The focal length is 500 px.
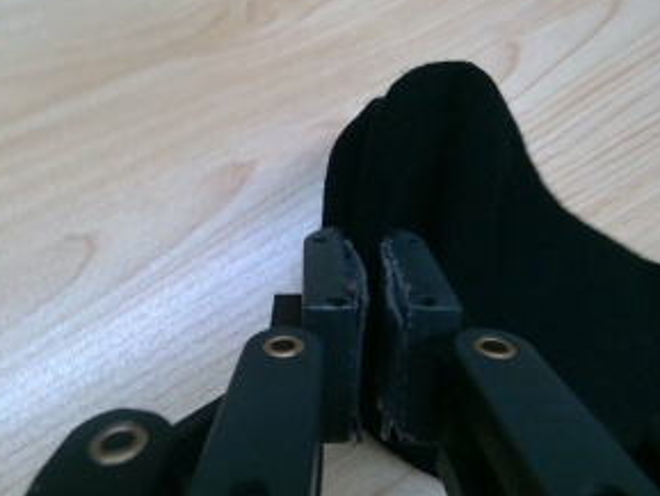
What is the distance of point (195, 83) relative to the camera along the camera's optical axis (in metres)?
0.164

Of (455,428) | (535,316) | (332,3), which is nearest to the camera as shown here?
(455,428)

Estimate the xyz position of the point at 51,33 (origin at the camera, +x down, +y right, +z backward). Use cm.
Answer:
(-7.4, -9.6, -16.5)

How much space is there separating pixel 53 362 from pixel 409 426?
0.090m

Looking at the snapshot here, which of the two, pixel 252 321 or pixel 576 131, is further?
pixel 576 131

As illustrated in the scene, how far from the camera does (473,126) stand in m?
0.135

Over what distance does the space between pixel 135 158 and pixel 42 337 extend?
5.8 cm

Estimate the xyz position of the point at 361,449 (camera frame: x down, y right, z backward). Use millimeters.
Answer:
(47, 7, -116)

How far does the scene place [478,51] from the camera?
0.189 metres

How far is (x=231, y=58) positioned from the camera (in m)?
0.171

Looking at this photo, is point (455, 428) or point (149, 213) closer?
point (455, 428)

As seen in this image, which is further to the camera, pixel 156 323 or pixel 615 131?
pixel 615 131

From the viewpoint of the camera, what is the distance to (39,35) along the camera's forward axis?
164mm

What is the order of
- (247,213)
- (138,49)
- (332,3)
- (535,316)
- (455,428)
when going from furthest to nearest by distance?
(332,3) > (138,49) > (247,213) > (535,316) > (455,428)

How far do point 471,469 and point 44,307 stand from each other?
0.360 ft

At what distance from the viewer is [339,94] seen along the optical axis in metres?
0.170

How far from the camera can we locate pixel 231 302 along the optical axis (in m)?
0.132

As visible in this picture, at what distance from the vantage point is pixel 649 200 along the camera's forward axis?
0.550 ft

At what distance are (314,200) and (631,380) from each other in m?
0.092

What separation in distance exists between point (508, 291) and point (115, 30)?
15.4cm

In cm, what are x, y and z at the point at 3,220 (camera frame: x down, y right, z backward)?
(-0.8, -9.1, -13.3)

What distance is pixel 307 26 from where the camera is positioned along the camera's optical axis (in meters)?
0.182
